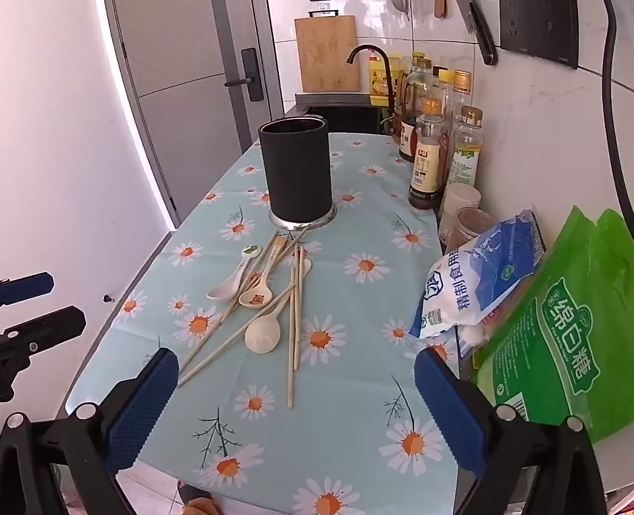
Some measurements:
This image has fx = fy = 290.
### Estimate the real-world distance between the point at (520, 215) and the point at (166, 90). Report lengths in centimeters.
167.8 cm

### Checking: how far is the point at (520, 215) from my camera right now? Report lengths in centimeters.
27.2 cm

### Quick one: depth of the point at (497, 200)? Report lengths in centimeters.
36.0 cm

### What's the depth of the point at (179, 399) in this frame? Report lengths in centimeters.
27.0 cm

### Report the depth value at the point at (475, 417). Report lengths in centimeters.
6.5 cm

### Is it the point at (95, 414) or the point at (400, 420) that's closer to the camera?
the point at (95, 414)

